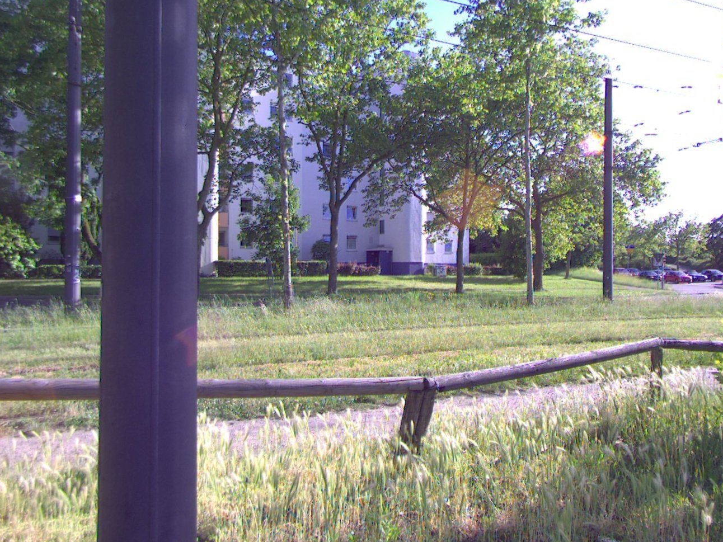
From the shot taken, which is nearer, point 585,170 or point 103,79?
point 103,79

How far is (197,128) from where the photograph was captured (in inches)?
900

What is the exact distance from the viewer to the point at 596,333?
10.8 meters

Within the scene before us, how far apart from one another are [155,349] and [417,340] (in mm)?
4150

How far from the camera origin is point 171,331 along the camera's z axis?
35.6 feet

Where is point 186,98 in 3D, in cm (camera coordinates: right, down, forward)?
(-62, -59, 194)

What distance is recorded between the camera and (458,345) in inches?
355

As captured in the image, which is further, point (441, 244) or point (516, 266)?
point (441, 244)

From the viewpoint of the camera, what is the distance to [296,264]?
44.0 metres

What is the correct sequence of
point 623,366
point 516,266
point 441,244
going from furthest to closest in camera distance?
point 441,244
point 516,266
point 623,366

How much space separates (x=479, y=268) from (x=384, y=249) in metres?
10.9

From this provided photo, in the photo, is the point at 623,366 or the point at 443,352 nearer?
the point at 623,366

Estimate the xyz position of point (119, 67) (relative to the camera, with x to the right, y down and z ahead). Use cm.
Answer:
(-78, -63, 176)

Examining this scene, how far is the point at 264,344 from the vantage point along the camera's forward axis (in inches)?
335

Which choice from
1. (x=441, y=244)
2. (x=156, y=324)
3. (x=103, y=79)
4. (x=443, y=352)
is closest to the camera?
(x=103, y=79)

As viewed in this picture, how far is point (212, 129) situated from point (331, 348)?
49.4 ft

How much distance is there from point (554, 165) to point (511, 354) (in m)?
27.0

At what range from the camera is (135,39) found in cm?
182

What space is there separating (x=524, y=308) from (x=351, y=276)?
23821mm

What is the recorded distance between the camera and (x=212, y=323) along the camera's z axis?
36.4 feet

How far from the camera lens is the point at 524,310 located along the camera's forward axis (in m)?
15.2

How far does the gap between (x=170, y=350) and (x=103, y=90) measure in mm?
6711

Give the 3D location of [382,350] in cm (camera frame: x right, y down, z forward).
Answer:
(32, 117, 842)
